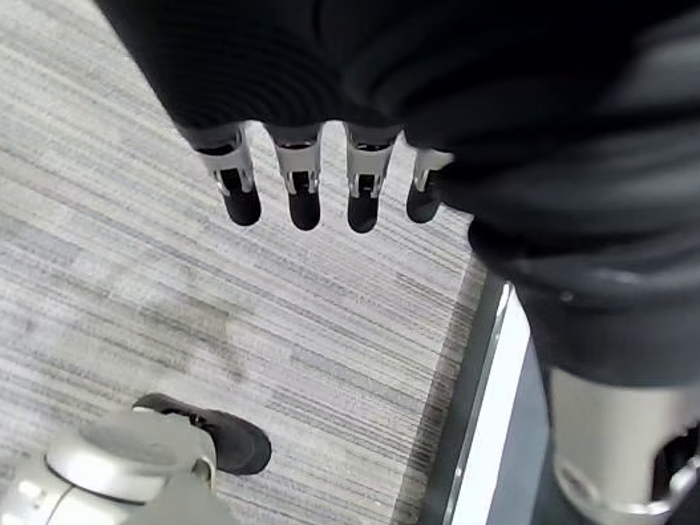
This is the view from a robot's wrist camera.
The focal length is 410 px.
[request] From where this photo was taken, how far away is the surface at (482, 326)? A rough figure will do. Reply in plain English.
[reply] Seen from the camera, the surface at (482, 326) lies at a depth of 62 cm.
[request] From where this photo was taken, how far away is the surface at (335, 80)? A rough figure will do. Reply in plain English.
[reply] Seen from the camera, the surface at (335, 80) lies at a depth of 11 cm.
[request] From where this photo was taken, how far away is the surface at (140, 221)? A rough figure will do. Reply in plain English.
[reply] Seen from the camera, the surface at (140, 221) lies at a depth of 57 cm.
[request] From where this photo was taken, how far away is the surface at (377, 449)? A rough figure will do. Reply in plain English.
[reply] Seen from the camera, the surface at (377, 449) lies at a depth of 61 cm.
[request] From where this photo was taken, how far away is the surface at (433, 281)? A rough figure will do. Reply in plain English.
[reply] Seen from the camera, the surface at (433, 281) lies at a depth of 69 cm.
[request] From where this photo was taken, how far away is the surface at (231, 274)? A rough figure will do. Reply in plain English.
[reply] Seen from the camera, the surface at (231, 274) lies at a depth of 59 cm.
